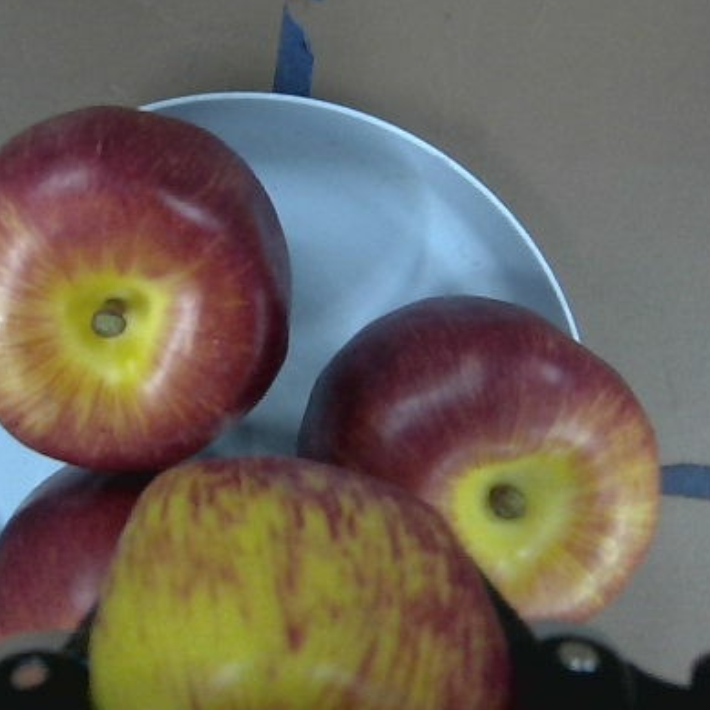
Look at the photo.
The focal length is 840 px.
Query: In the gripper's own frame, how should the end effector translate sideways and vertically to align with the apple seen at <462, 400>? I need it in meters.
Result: The gripper should go 0.035 meters right and 0.031 meters up.
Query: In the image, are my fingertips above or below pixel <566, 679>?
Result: The fingertips appear above pixel <566, 679> in the image.
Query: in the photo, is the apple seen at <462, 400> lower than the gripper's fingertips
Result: No.
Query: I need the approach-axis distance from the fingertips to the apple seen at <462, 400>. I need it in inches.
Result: The apple seen at <462, 400>: 0.6 inches.
